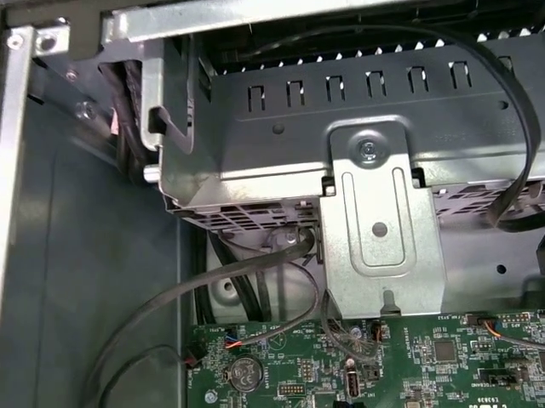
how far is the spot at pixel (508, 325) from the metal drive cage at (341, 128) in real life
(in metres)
That's roughly 0.162 metres.

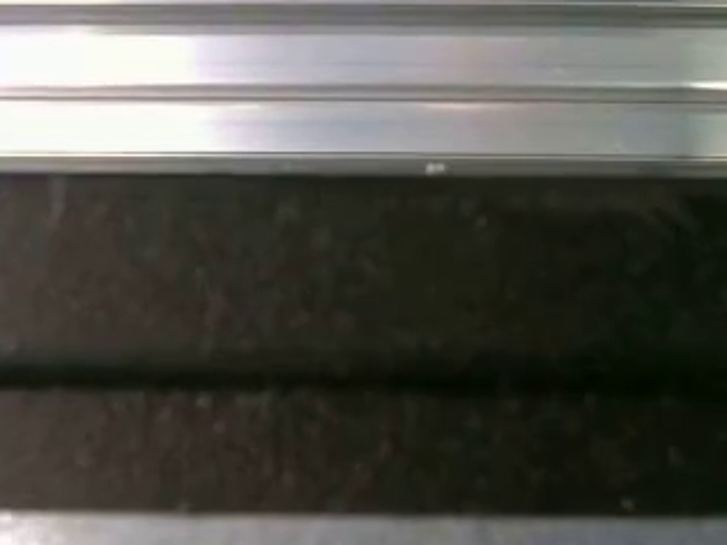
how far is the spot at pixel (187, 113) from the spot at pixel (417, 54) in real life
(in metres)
That's roughly 0.059 metres.

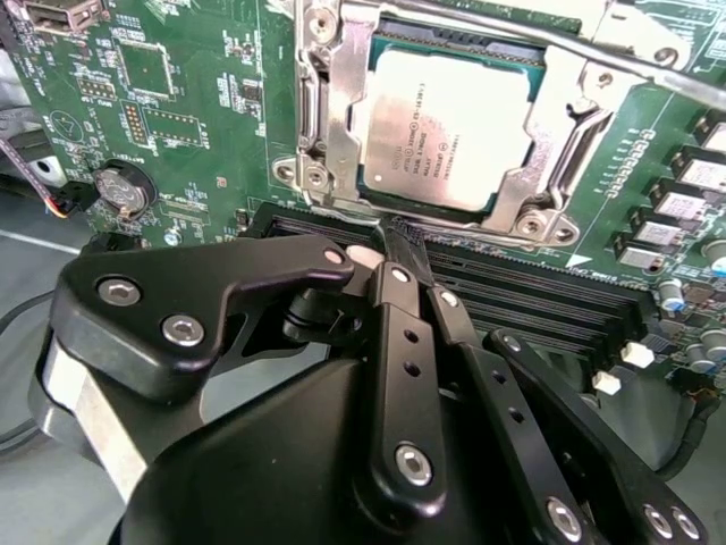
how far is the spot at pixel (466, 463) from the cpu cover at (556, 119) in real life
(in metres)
That's roughly 0.086 metres.

